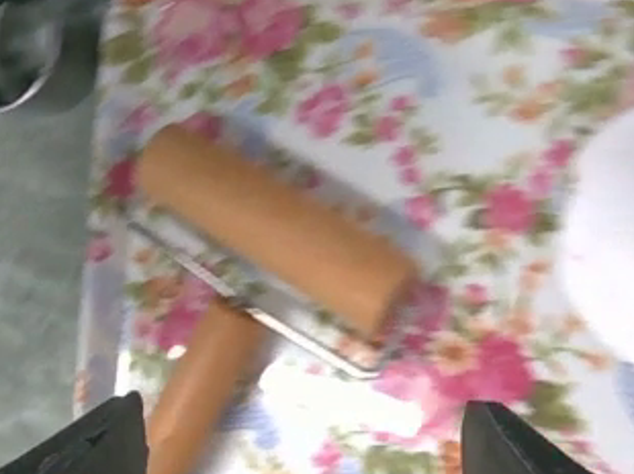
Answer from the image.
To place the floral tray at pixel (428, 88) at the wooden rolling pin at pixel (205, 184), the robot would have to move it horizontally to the left in the image.
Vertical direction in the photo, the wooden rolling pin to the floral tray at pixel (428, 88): up.
